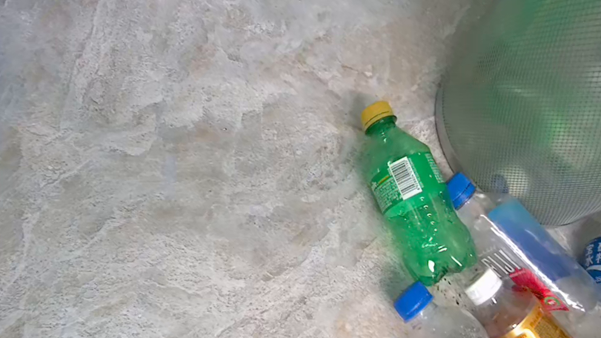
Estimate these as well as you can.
### If y grows downward from the top of the photo, does the blue cap @ (416, 296) have a bigger y than the green bottle @ (400, 167)?
1) no 2) yes
2

### Going by the picture, should the green bottle @ (400, 167) be shifted right or left to make it more off-centre?
1) left 2) right
2

